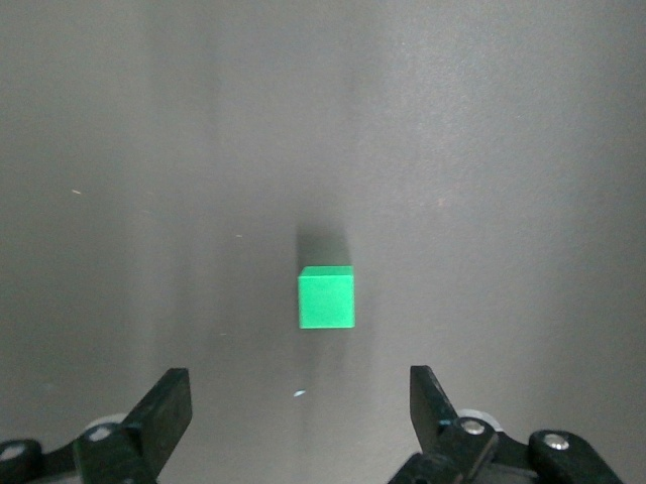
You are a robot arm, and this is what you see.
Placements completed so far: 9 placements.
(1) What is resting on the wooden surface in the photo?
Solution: The surface is plain grey, not wooden.
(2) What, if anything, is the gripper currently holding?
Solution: It is holding nothing.
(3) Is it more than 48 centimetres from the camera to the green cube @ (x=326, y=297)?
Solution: Nope
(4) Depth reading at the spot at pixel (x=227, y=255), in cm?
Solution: 28.5 centimetres
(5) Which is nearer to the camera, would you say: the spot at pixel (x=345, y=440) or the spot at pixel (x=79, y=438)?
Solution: The spot at pixel (x=79, y=438)
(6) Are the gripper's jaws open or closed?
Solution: They are open.
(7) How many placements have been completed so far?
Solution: 9 placements.
